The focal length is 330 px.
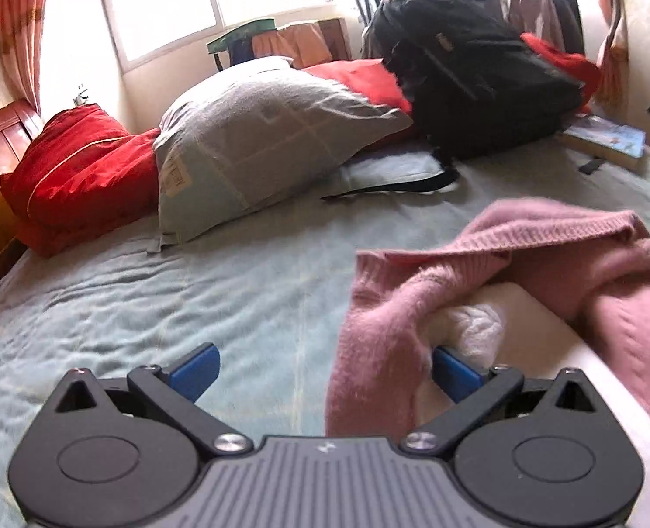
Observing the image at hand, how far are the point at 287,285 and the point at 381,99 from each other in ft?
1.585

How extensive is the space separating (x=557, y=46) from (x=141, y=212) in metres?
2.061

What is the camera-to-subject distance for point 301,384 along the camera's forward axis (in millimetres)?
239

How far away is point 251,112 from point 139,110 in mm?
2111

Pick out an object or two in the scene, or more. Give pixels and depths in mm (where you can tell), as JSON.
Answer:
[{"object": "grey pillow", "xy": [260, 137], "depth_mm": 488}, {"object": "pale green bed sheet", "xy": [199, 290], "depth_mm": 368}, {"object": "black backpack", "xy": [474, 85], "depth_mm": 391}, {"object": "fluffy pink knit sweater", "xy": [505, 273]}]

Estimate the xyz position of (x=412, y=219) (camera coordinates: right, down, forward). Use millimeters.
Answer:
(108, -56, 393)

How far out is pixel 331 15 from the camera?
173.8cm

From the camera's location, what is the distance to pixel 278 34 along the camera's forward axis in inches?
52.37

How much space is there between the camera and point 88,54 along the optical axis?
4.398 ft

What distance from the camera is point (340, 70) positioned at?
2.577 ft

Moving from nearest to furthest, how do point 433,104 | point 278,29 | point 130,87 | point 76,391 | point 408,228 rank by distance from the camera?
point 76,391 < point 408,228 < point 433,104 < point 278,29 < point 130,87

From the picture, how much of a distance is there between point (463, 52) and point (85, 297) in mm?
715

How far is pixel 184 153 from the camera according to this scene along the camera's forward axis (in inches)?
19.79

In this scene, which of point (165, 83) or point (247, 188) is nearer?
point (247, 188)

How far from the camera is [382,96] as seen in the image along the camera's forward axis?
63.3 cm

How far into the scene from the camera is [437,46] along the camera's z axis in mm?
420

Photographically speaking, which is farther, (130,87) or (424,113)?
(130,87)

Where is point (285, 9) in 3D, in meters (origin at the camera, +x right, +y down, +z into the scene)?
(-0.273, -1.772, 1.739)
